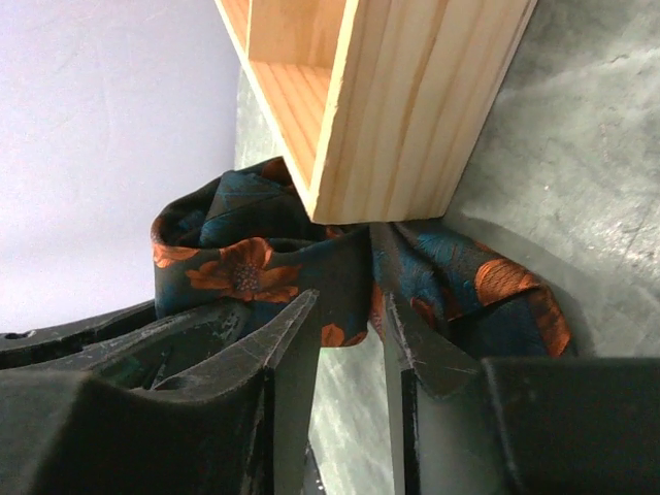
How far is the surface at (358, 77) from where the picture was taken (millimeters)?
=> Maybe 108 mm.
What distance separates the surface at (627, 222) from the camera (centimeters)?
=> Somewhere near 9.0 cm.
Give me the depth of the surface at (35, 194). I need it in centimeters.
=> Roughly 56.0 cm.
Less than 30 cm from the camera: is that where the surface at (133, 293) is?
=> No
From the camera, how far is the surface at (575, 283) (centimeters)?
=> Roughly 10.4 cm.
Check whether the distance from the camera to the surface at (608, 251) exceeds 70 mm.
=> Yes
